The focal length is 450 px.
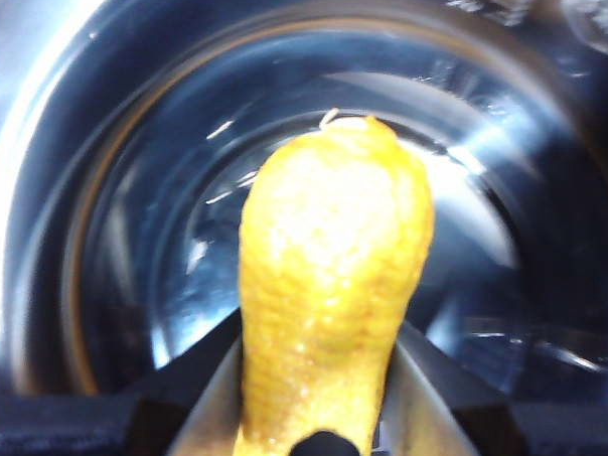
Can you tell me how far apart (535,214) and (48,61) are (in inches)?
6.04

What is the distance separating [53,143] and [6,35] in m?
0.029

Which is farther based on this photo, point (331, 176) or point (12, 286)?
point (12, 286)

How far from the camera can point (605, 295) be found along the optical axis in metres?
0.147

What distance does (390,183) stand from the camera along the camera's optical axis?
0.272 ft

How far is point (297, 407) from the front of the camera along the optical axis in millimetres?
93

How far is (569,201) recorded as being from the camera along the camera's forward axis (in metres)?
0.149

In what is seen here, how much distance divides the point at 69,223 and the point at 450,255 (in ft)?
0.418

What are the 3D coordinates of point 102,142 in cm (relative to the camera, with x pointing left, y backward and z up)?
(6.0, -13.7, 2.5)

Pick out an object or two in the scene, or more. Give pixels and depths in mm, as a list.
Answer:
- corn (331,290): 84 mm

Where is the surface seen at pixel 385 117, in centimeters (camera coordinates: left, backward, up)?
(-3.0, -16.4, 4.0)

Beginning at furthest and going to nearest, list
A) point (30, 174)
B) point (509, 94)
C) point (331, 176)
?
point (509, 94)
point (30, 174)
point (331, 176)

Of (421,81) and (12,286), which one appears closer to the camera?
(12,286)

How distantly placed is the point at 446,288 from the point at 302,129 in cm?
7.9

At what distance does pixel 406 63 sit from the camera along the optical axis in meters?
0.150

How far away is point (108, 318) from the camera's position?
15.9 centimetres

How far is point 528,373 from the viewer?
160 mm

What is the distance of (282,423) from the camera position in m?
0.095
